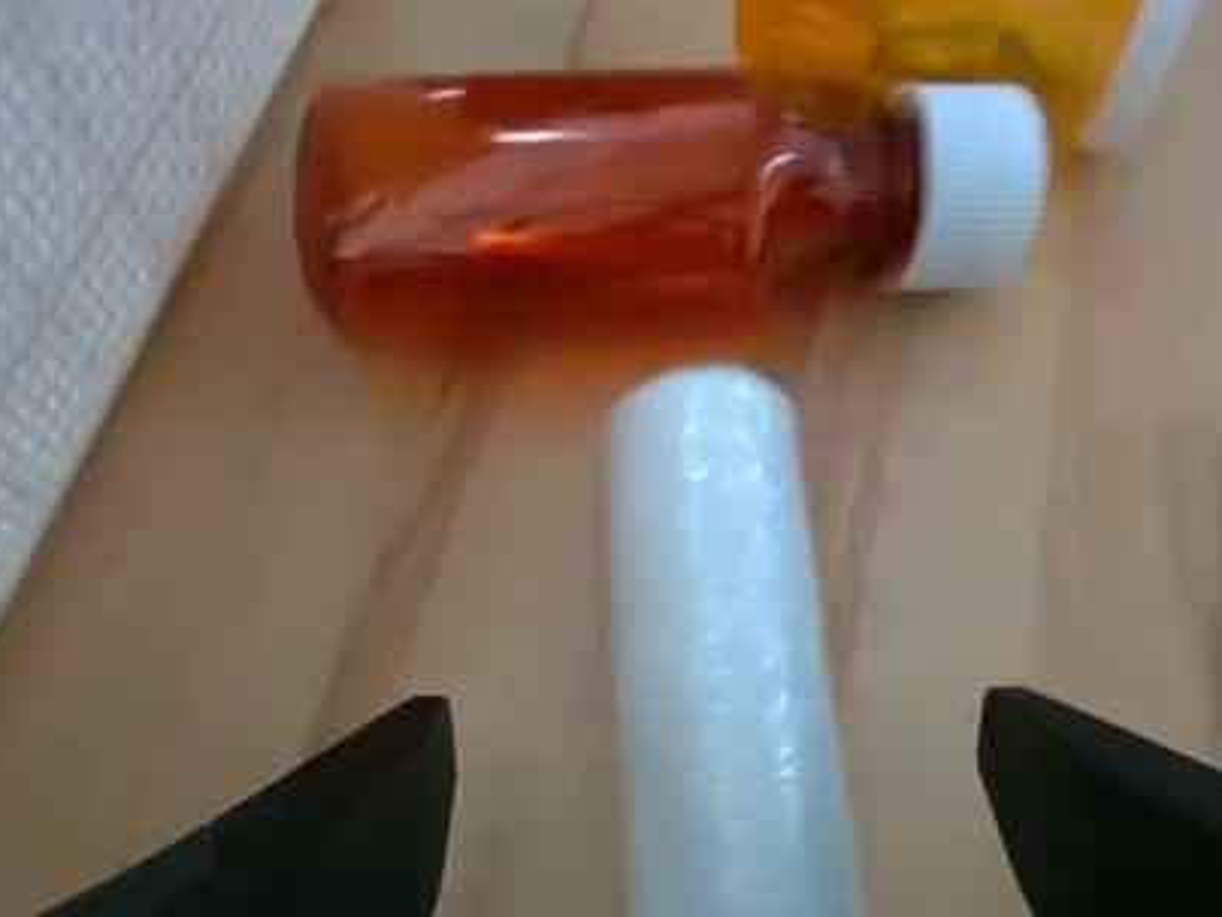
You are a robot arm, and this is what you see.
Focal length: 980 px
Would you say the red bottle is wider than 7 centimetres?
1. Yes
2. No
2
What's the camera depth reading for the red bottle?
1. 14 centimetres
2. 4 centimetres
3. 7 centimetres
1
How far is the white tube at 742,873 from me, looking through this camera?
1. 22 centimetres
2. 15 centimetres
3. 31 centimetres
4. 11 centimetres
4
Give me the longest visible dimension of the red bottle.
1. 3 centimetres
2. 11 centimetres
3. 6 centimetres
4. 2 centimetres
2
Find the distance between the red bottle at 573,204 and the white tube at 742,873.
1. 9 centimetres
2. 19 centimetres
1
